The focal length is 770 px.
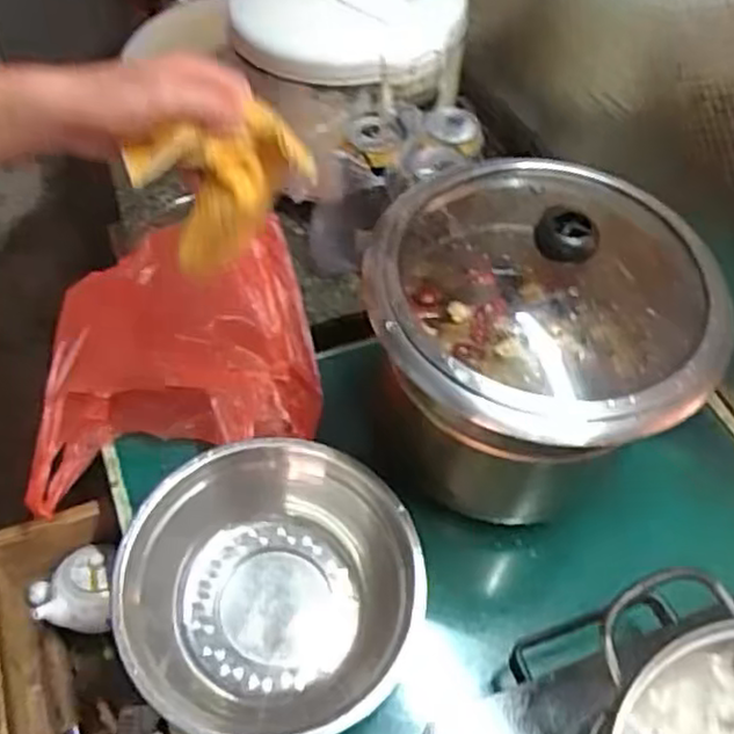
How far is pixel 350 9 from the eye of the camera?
78.3 centimetres

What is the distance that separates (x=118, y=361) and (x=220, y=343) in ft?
0.317

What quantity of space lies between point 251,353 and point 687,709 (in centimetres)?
45.8

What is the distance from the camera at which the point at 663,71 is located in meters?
0.773

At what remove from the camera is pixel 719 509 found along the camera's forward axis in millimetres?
765

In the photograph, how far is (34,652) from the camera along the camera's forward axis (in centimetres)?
77.6

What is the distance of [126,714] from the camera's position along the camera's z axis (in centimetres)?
73.9

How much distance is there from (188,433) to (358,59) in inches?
16.40

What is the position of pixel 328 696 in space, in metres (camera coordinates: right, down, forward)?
(-0.029, 0.245, 0.583)

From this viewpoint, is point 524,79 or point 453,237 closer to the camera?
point 453,237

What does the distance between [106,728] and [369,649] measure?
301 millimetres

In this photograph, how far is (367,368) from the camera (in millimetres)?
791

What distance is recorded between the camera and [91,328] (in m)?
0.715

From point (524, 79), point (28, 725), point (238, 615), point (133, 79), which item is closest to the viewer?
point (133, 79)

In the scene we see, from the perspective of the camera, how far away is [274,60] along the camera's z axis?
78.4cm

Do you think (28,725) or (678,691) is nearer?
(678,691)

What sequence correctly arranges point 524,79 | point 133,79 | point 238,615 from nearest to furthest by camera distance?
point 133,79 → point 238,615 → point 524,79

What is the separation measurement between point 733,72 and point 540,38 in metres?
0.311

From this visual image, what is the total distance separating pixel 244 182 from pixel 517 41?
0.627 metres

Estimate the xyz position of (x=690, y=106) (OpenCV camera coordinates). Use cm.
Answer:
(30.4, -24.6, 73.0)

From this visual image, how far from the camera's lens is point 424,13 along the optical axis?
2.553ft

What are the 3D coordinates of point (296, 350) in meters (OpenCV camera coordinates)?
(-0.072, -0.017, 0.773)

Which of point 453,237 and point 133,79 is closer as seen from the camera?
point 133,79
